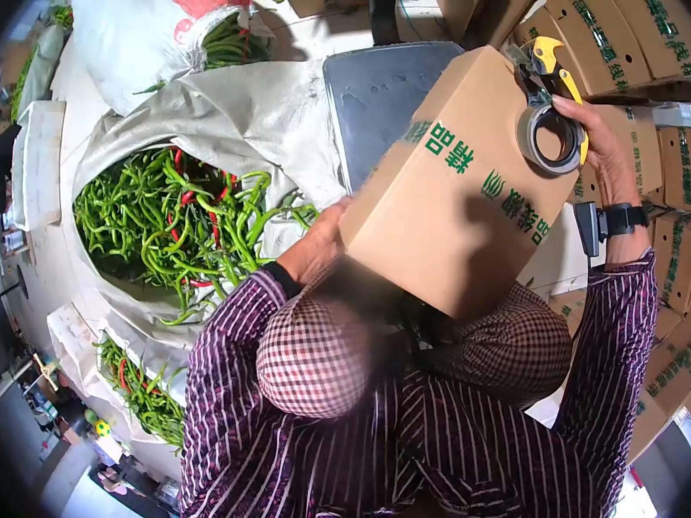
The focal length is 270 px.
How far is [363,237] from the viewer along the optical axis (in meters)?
0.323

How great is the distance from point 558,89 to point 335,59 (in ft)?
1.325

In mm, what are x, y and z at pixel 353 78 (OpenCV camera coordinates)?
(12, -349, 428)

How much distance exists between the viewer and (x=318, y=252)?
40.2 centimetres

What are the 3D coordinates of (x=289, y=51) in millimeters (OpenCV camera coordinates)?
(-145, -499, 486)

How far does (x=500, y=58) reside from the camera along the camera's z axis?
0.222 meters

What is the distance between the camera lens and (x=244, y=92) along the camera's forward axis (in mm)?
424

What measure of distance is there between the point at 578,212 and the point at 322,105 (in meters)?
0.508

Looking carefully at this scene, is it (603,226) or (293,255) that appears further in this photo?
(293,255)

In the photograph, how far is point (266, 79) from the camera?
0.431 meters

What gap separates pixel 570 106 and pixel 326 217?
37.8 centimetres

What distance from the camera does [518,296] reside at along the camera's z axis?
0.305 meters

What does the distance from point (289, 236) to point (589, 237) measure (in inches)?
22.56

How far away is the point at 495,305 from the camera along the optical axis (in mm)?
348

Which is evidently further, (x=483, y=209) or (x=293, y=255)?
(x=293, y=255)

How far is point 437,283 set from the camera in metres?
0.341

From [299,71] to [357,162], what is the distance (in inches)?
9.67

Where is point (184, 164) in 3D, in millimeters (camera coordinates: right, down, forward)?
(-365, -205, 489)

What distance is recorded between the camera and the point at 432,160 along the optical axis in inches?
11.37

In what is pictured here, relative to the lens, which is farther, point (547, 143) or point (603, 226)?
point (547, 143)

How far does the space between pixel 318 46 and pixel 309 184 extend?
354 millimetres
